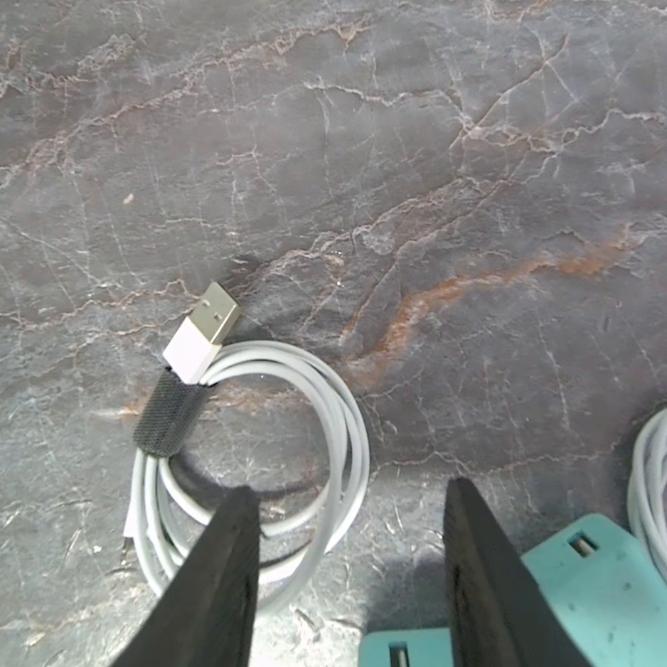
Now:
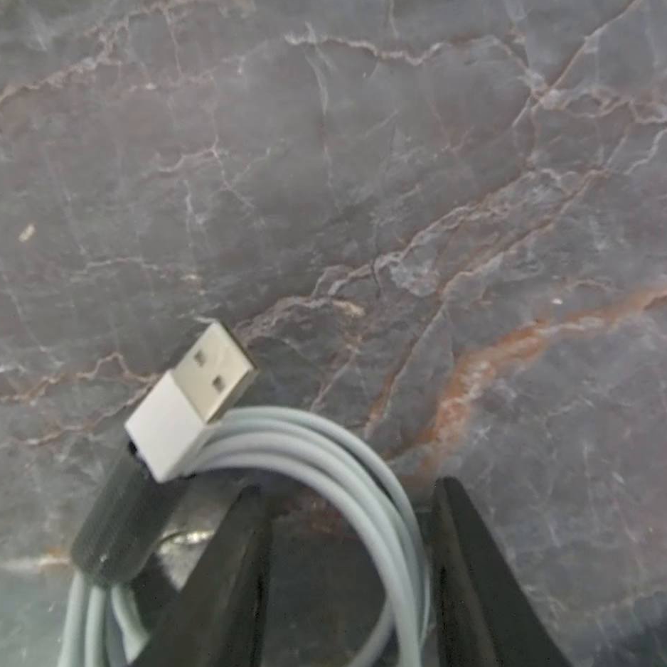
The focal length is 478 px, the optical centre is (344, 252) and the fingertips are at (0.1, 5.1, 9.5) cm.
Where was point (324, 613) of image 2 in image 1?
[304, 459]
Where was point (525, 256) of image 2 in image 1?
[452, 233]
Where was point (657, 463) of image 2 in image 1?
[534, 376]
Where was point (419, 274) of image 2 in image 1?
[382, 240]
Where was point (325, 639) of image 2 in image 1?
[303, 477]
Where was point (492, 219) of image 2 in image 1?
[432, 207]
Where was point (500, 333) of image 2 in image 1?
[432, 282]
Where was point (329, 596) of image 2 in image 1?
[308, 448]
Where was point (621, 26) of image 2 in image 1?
[525, 88]
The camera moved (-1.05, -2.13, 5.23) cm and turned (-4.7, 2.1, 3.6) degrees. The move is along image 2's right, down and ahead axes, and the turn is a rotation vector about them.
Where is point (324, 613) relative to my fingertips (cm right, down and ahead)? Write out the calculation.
In image 1: (304, 459)
Lens distortion: small
Without the rotation = (304, 459) rotated by (4.7, -2.1, -3.6) degrees = (299, 417)
Disparity in y = 417 - 613 = -196 px
Pixels from centre = 417 - 252 = 165 px
Depth = (focal length * move down - pixels from centre * move ahead) / disparity = (478 * (-2.13) - 165 * 5.23) / (-196) = (-1018.14 - 862.95) / (-196) = -1881.09 / (-196) = 9.6 cm
Right of the camera ~ -0.4 cm
Down from the camera ~ 6.8 cm
Offset = (right, down, depth) - fingertips = (-0.4, 6.8, 9.6) - (0.1, 5.1, 9.5) = (-0.5, 1.7, 0.1) cm
Between the fingers? maybe
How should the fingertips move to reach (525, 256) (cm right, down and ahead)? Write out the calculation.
In image 1: (452, 233)
Lens distortion: small
Without the rotation = (452, 233) rotated by (4.7, -2.1, -3.6) degrees = (432, 188)
Disparity in x = 432 - 525 = -93 px
Pixels from centre = 432 - 344 = 88 px
Depth = (focal length * move right - pixels from centre * move ahead) / disparity = (478 * (-1.05) - 88 * 5.23) / (-93) = (-501.9 - 460.24) / (-93) = -962.14 / (-93) = 10.3 cm
Right of the camera = (x - centre x) * depth / focal length = (525 - 344) * 10.3 / 478 = 3.9 cm
Down from the camera = (y - centre y) * depth / focal length = (256 - 252) * 10.3 / 478 = 0.1 cm
Offset = (right, down, depth) - fingertips = (3.9, 0.1, 10.3) - (0.1, 5.1, 9.5) = (3.8, -5.0, 0.8) cm
Between the fingers? no
